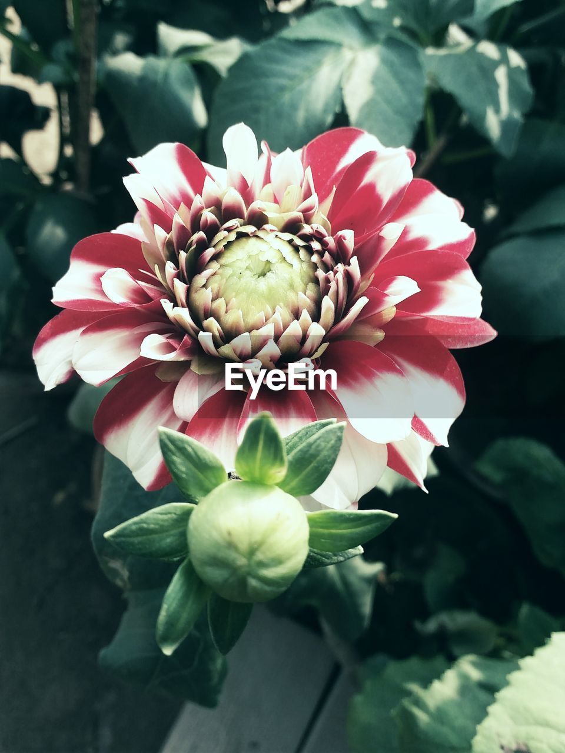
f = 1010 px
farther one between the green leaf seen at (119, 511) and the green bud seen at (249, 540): The green leaf
